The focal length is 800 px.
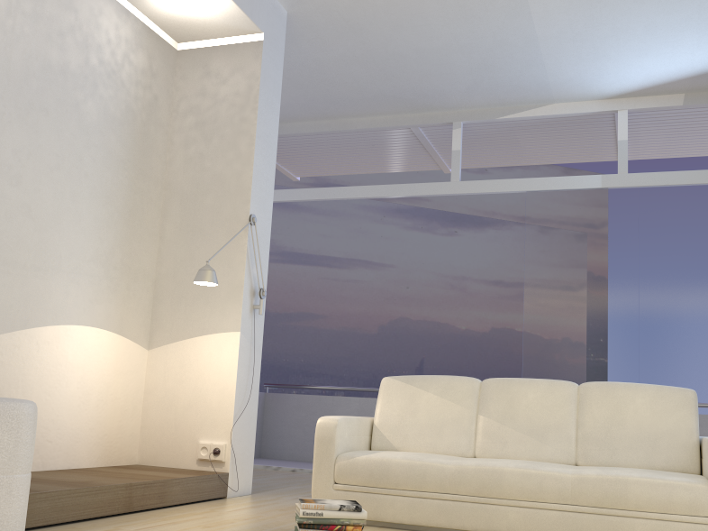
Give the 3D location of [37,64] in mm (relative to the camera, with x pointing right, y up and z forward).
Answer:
(-1812, 1149, 4581)

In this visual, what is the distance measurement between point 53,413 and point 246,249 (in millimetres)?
1627

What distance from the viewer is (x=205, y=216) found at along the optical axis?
5.62 metres

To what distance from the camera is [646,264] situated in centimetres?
706

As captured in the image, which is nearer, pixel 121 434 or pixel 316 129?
pixel 121 434

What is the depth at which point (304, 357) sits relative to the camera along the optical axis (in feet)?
39.7

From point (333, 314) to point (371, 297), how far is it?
691 millimetres

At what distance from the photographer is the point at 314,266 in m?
12.4

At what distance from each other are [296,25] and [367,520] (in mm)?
3901

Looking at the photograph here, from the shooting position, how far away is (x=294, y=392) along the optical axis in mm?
11956

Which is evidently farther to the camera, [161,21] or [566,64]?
[566,64]

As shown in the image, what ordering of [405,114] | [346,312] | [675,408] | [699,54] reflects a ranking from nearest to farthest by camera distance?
[675,408]
[699,54]
[405,114]
[346,312]

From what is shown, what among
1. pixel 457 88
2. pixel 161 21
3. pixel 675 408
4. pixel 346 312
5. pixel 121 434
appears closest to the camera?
pixel 675 408

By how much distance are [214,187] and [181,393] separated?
1447 mm

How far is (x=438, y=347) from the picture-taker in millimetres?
12908

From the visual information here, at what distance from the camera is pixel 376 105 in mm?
7882

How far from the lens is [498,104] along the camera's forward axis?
302 inches

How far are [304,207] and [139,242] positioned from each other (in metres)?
7.05

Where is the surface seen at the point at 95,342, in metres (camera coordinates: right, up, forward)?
(-1.63, -0.48, 5.02)

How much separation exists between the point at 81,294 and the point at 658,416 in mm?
3464

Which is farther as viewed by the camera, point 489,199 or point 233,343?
point 489,199

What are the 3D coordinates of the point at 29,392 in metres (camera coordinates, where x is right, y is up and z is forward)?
(-1.83, -0.72, 4.47)

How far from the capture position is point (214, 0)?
533cm
